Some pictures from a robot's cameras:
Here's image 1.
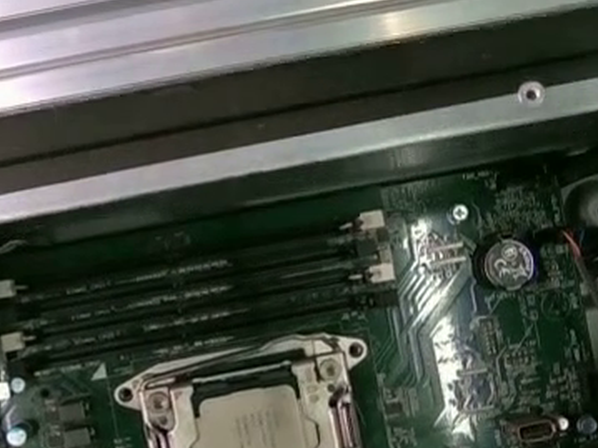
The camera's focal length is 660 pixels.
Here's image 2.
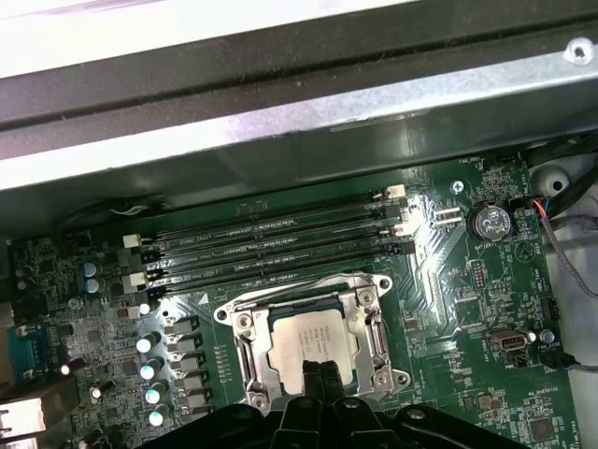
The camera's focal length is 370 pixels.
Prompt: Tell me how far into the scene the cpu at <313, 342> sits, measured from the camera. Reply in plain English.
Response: Depth: 20cm.

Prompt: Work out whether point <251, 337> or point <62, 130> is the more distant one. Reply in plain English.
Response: Point <251, 337> is the more distant one.

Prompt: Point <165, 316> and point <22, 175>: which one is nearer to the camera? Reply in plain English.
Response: Point <22, 175> is the nearer one.

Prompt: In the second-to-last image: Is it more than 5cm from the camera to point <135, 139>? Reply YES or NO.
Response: YES

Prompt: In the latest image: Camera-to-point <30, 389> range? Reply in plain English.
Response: Somewhere near 19cm.

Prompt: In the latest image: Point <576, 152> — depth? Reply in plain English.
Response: The camera is 23cm from point <576, 152>.

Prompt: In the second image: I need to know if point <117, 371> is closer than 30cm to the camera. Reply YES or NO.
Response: YES

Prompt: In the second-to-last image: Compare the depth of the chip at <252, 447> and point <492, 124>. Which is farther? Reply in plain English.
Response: The chip at <252, 447> is deeper.

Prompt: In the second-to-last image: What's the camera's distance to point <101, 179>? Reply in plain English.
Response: Maybe 11cm.

